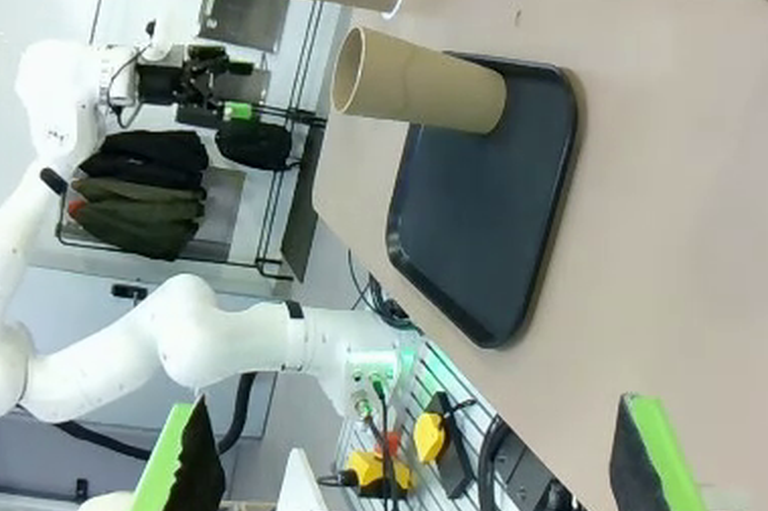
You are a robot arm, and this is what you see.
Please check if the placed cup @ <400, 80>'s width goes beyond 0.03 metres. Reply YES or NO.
YES

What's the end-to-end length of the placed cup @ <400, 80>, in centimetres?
About 17.4 centimetres, I think.

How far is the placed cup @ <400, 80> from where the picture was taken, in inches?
It's about 26.0 inches away.

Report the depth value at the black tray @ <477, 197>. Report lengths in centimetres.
It's about 74.4 centimetres away.

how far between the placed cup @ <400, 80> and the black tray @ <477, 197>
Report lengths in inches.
Roughly 6.1 inches.

